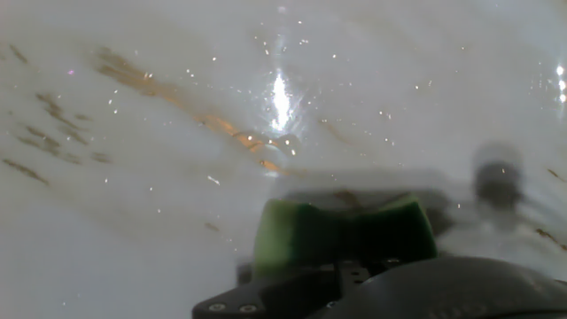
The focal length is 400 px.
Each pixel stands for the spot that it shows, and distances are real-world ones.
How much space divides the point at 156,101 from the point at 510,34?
20.2cm

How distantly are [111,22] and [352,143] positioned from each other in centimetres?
15.0

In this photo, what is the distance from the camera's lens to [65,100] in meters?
0.223

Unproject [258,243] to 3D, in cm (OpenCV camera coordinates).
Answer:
(-1.7, 4.5, 22.1)

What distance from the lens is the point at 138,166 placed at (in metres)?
0.224

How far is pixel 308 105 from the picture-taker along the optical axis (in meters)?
0.225

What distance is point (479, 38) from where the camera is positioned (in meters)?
0.226

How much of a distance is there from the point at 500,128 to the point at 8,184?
27.7 cm

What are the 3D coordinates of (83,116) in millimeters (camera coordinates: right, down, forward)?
(-114, -25, 223)

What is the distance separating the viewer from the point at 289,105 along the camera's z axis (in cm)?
22.5

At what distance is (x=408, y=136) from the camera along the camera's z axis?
0.226 m

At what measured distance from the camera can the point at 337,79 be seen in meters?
0.225

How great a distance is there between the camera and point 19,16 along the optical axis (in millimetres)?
222

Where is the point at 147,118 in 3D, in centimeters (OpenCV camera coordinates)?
(-7.9, -2.4, 22.4)

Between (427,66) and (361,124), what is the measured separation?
49 mm

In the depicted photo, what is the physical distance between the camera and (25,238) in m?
0.223

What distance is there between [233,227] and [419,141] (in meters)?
0.116

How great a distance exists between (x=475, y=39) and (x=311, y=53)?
0.303ft
